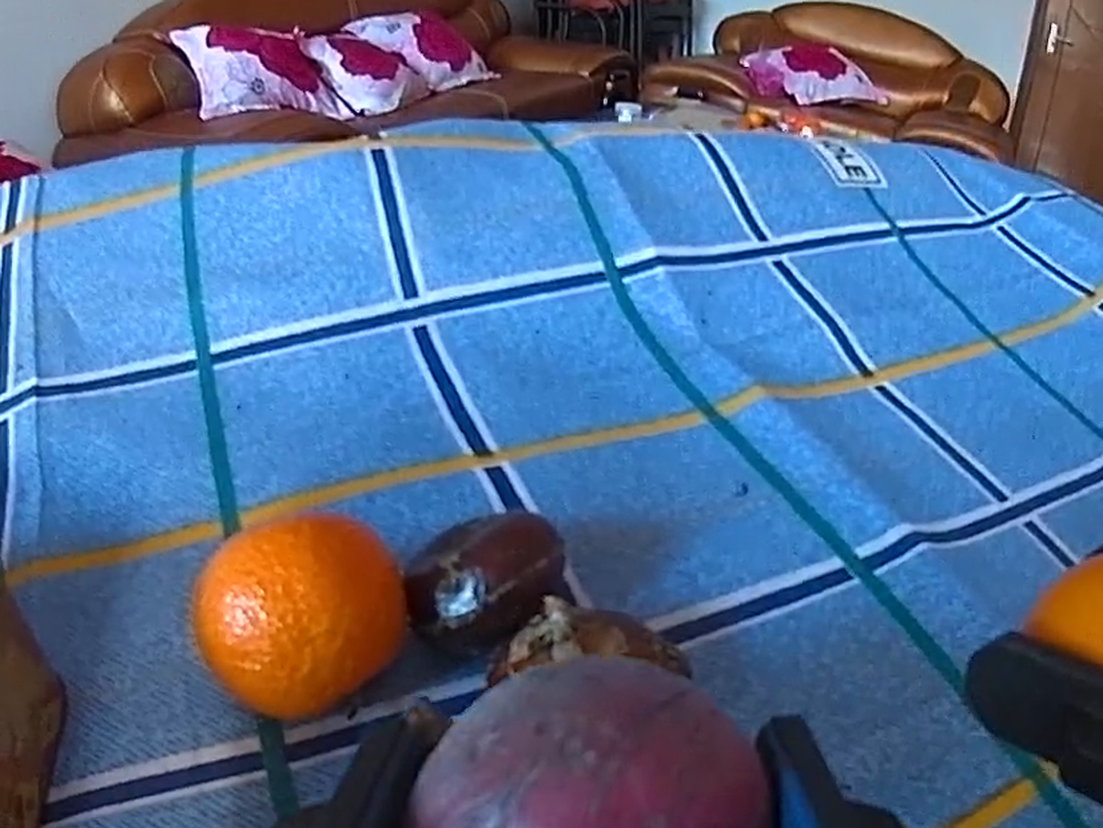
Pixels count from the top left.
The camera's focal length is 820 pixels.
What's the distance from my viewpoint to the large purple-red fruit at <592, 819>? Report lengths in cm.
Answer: About 9 cm.
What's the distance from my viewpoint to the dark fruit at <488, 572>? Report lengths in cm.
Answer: About 17 cm.
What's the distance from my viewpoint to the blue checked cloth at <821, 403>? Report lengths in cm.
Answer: About 28 cm.
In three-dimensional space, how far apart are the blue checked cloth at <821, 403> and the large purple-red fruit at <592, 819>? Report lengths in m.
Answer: About 0.22 m.
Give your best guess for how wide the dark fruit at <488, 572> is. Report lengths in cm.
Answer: About 4 cm.
